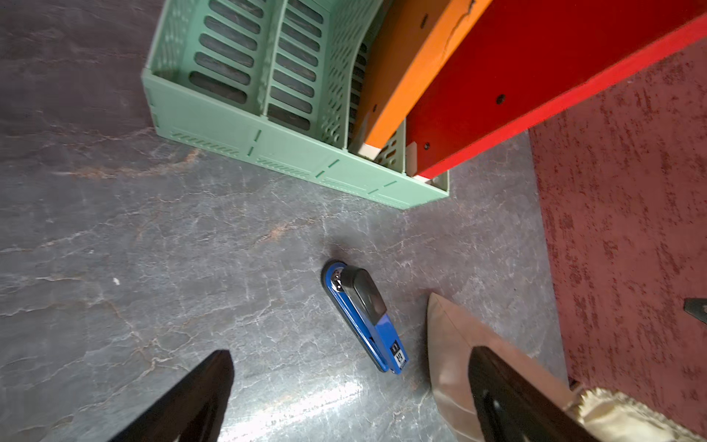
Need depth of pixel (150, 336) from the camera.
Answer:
21.8 cm
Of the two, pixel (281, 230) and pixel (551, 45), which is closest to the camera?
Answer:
Pixel (551, 45)
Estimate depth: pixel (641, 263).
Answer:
56.4 cm
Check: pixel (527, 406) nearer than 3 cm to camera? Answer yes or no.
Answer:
No
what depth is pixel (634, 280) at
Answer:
57.3 cm
